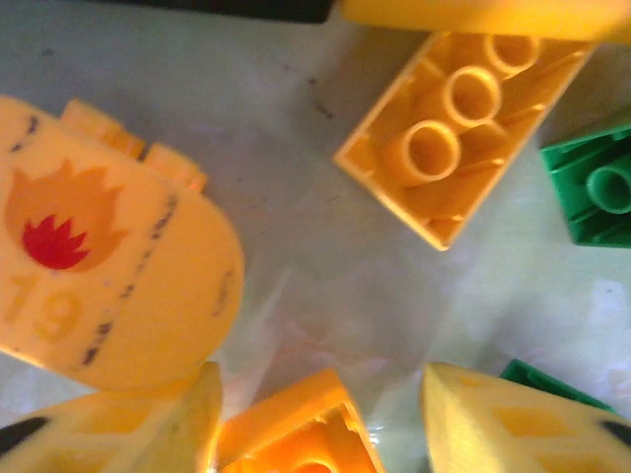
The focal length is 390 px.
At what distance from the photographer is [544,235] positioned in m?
0.114

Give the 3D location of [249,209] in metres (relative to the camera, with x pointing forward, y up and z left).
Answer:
(0.100, 0.007, 0.017)

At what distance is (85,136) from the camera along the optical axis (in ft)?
0.212

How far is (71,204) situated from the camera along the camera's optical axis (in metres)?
0.064

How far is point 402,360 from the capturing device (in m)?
0.108

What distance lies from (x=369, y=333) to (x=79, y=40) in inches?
4.08

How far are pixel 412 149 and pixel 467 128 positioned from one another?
0.51 inches

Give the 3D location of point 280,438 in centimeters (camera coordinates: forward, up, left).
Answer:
(8.9, -4.7, 0.8)

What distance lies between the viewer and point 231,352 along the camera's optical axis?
0.329ft

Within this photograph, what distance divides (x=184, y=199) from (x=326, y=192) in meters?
0.045

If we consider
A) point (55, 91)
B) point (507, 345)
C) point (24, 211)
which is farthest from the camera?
point (507, 345)

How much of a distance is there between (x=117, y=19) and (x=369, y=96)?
0.214 feet

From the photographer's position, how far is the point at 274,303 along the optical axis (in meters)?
0.102

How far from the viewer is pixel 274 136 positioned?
10.0cm

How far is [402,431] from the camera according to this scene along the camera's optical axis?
10.9cm

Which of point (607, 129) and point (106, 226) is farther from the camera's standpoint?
point (607, 129)

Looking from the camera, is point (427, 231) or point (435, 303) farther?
point (435, 303)
